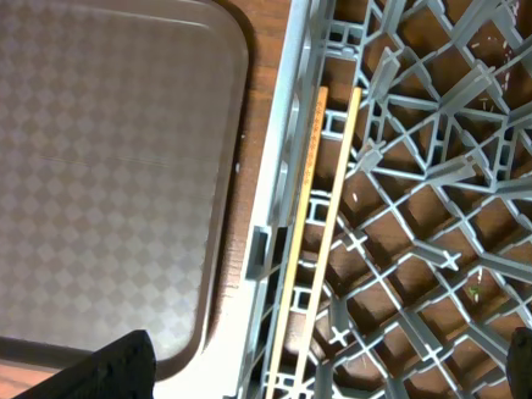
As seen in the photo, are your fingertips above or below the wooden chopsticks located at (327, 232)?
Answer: Below.
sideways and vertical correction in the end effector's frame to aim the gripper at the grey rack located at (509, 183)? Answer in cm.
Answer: Right: 12.9 cm; down: 2.1 cm.
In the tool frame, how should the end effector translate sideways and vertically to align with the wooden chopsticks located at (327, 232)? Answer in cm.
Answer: Right: 0.3 cm; down: 6.0 cm.
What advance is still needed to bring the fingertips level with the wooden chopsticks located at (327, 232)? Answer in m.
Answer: Approx. 0.189 m.
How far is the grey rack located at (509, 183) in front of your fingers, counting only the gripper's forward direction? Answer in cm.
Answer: Approx. 18.8 cm.
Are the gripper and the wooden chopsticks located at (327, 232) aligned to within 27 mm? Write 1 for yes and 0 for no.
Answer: 0
